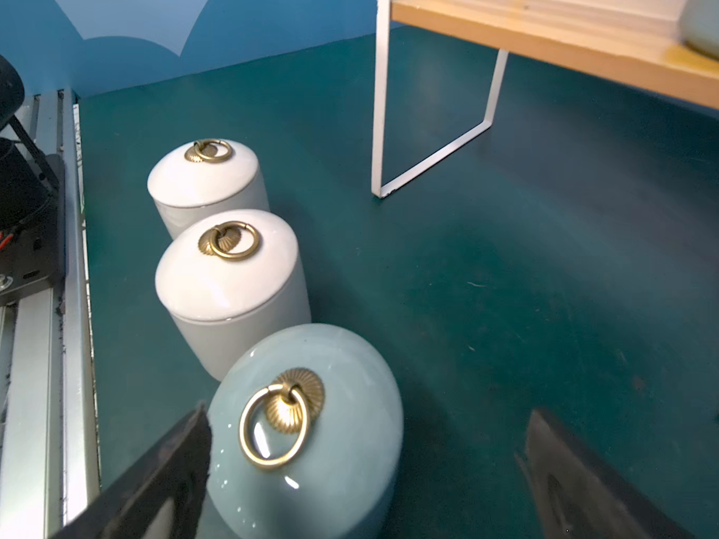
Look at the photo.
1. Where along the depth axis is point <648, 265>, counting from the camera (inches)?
roughly 12.1 in
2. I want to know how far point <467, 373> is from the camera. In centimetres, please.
roughly 24.3 cm
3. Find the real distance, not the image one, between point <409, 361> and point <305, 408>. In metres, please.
roughly 0.132 m
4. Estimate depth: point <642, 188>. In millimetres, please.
roughly 379 mm
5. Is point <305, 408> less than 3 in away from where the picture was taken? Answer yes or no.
no
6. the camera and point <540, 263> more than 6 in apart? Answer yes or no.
yes
